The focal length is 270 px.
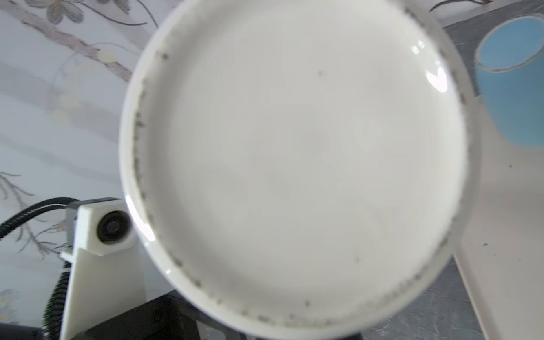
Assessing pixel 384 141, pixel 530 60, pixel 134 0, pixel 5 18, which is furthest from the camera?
pixel 134 0

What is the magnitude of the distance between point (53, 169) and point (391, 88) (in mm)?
735

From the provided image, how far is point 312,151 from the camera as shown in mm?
59

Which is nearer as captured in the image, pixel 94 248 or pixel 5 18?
pixel 94 248

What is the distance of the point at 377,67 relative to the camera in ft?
0.19

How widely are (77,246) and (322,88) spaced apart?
0.670 ft

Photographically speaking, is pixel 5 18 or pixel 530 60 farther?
pixel 5 18

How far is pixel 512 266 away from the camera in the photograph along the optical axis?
0.23 meters

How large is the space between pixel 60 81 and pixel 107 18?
15.9cm

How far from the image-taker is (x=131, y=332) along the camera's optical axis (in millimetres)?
194

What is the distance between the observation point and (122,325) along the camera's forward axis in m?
0.19

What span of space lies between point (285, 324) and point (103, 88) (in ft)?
2.37

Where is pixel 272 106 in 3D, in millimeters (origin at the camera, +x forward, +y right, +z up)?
(60, 1, 13)

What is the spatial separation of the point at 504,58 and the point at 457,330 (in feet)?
0.77

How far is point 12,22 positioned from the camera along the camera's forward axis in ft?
1.86

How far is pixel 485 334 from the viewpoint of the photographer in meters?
0.23

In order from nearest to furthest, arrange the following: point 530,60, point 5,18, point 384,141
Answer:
point 384,141
point 530,60
point 5,18

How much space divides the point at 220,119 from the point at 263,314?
1.68 inches

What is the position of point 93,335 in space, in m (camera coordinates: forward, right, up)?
(0.181, -0.103, -0.090)

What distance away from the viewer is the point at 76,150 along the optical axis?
0.64 meters

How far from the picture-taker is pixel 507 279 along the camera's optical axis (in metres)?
0.23

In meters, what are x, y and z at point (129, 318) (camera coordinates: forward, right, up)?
(0.196, -0.090, -0.089)
